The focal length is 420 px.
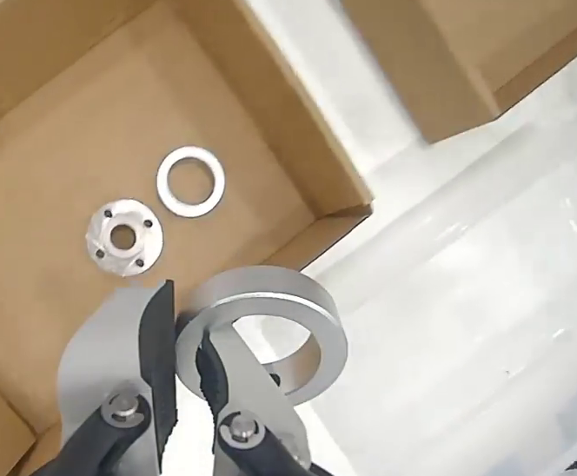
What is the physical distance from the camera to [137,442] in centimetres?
7.3

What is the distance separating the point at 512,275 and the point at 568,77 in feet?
0.60

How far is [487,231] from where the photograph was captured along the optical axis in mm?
411

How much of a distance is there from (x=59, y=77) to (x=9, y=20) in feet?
0.19

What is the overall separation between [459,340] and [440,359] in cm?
2.4

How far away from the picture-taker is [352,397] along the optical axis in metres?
0.36

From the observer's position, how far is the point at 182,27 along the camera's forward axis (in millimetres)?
327

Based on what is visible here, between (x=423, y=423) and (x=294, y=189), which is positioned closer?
(x=294, y=189)

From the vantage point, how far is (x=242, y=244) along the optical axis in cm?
33.3

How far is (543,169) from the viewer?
17.14 inches

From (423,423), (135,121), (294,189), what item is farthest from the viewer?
(423,423)

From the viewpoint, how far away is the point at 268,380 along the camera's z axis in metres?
0.11

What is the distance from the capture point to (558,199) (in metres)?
0.44

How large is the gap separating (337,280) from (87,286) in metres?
0.20

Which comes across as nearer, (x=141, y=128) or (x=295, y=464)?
(x=295, y=464)

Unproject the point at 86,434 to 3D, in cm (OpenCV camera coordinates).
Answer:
(-3.9, 3.8, 7.1)

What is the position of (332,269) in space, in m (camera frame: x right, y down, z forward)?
(0.035, 0.026, 0.360)
